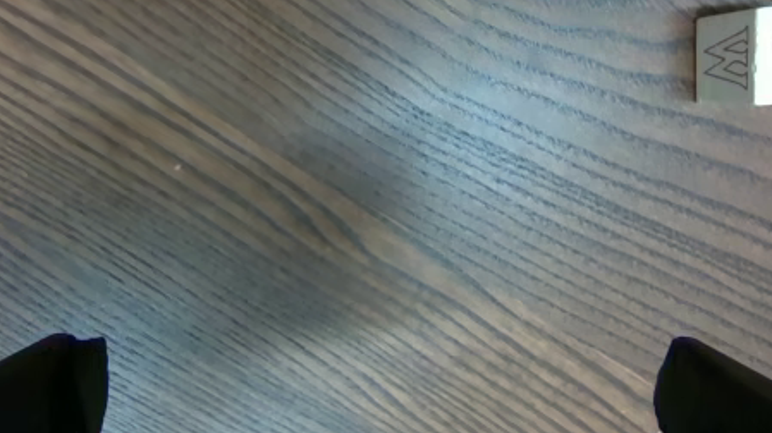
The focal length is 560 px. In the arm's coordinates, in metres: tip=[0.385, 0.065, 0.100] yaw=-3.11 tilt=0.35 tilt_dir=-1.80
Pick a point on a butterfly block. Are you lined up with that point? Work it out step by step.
Butterfly block: at (767, 48)
Where the gripper would land: (328, 228)
Gap right in the picture ≈ 0.137 m
Gap up in the picture ≈ 0.064 m
Picture right, in the arm's axes = (cos(yaw), sin(yaw)) = (cos(-3.11), sin(-3.11)) = (-1.000, -0.032)
Picture up, in the arm's axes = (-sin(yaw), cos(yaw)) = (0.032, -1.000)
Move = gap right × picture right + gap up × picture up = 0.137 × (-1.000, -0.032) + 0.064 × (0.032, -1.000) = (-0.135, -0.068) m
New position = tip + move = (0.385, 0.065) + (-0.135, -0.068) = (0.250, -0.003) m
Length of the move = √((-0.135)² + (-0.068)²) = 0.151 m
Lined up (within 0.02 m)? 0.151 ≥ 0.02, so no
